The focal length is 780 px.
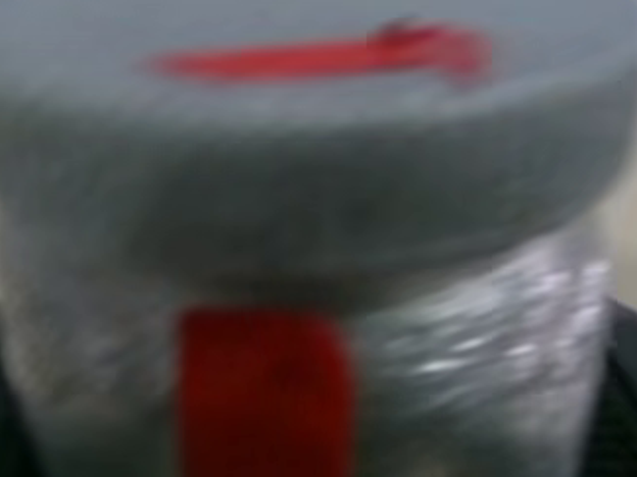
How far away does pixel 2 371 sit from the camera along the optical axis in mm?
67

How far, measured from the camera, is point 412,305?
0.058 metres

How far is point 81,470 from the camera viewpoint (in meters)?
0.061

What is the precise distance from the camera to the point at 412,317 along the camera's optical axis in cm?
5.8

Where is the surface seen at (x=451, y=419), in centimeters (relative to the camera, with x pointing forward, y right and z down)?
(5.8, 1.0, 1.3)

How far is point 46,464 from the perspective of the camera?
0.207 ft

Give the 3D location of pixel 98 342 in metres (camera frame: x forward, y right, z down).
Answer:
(0.057, -0.017, 0.008)

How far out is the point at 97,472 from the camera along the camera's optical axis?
0.060m

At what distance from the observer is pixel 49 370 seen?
59 mm

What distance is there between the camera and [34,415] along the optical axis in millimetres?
62

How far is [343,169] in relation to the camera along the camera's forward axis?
0.057 m

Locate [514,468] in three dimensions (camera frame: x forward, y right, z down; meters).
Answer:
(0.061, 0.015, 0.018)
